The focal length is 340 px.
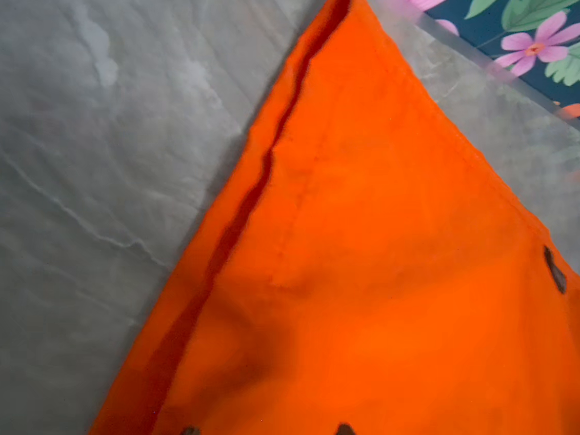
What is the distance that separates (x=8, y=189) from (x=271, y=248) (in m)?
0.077

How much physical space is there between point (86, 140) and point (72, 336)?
0.052 meters

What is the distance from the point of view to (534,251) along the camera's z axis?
0.228 metres

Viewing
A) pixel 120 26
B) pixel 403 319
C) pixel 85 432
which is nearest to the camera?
pixel 85 432

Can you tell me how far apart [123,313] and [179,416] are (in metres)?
0.032

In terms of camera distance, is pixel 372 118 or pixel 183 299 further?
pixel 372 118

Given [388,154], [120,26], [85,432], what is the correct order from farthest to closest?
[388,154] > [120,26] > [85,432]

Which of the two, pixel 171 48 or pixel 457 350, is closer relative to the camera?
pixel 171 48

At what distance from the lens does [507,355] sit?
187mm

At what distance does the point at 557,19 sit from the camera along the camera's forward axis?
27.2 centimetres

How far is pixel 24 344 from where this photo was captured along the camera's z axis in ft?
0.264

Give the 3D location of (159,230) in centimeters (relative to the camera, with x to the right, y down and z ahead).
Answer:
(-4.1, 0.4, 10.6)

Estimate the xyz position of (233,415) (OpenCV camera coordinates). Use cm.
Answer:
(-1.8, 5.7, 10.1)

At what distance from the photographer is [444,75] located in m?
0.221

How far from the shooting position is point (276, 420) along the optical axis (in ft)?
0.352

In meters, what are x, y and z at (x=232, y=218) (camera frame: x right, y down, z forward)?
(-0.020, 0.001, 0.117)

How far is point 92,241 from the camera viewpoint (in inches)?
3.72

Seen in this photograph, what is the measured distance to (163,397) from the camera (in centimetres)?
9.3

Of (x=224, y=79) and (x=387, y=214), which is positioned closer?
(x=224, y=79)

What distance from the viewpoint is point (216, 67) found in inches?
5.13

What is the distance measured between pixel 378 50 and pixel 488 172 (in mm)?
102

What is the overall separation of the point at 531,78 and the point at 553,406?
25.9 centimetres

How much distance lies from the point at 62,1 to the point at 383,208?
133 millimetres
